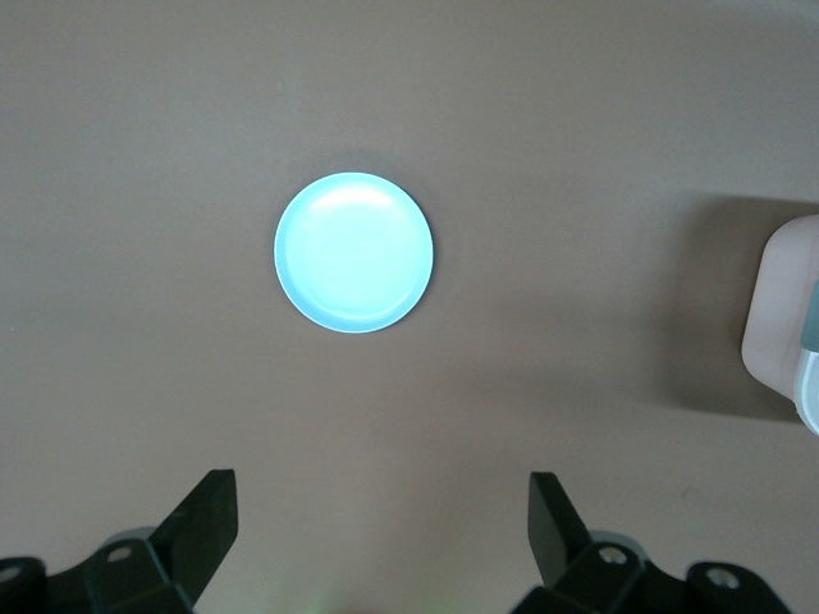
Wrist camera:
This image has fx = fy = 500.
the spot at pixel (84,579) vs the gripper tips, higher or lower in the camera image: lower
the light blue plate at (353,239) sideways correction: left: 6 centimetres
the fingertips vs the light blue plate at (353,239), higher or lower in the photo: lower
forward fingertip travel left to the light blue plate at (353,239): 43 centimetres
